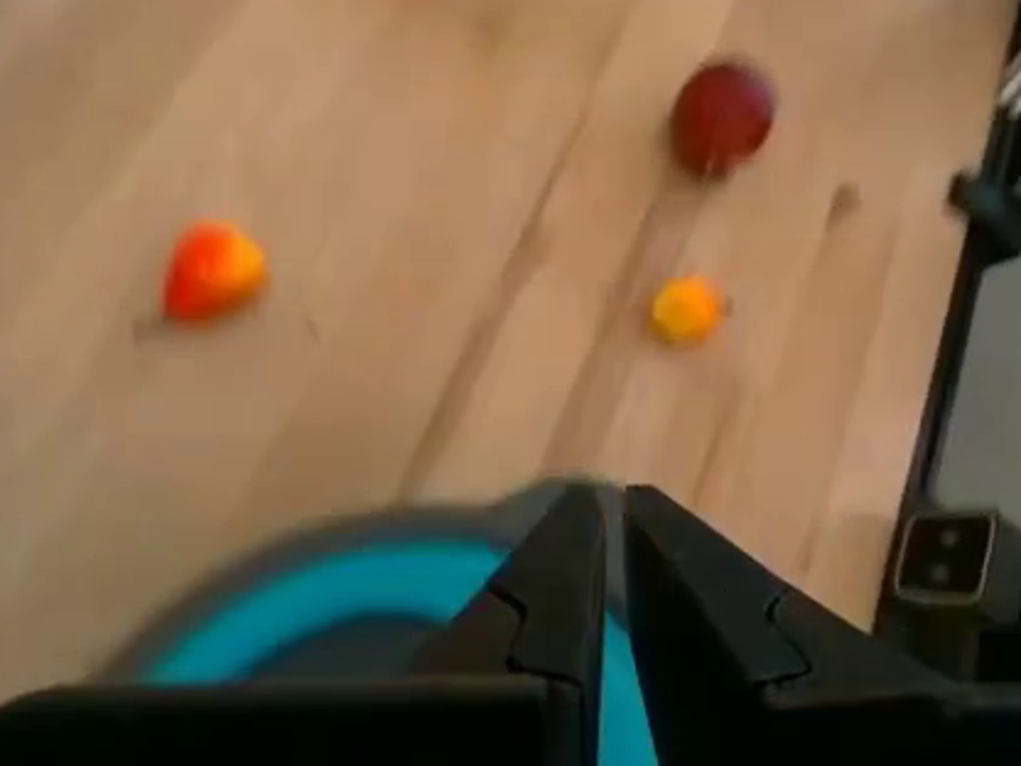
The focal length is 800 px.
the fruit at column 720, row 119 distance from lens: 35.2 centimeters
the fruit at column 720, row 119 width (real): 4.3 centimeters
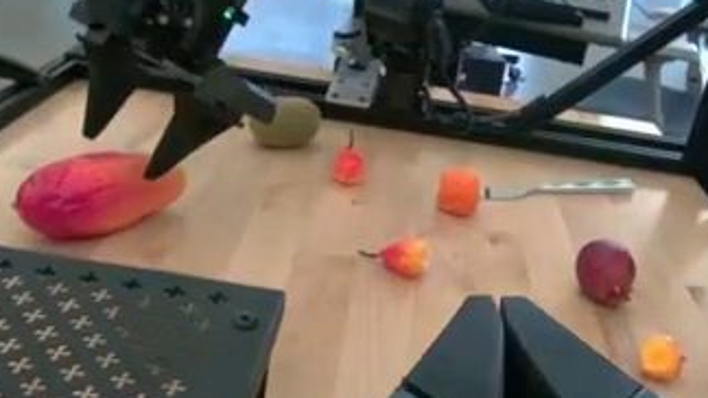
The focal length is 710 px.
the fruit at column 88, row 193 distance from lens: 50.1 centimeters
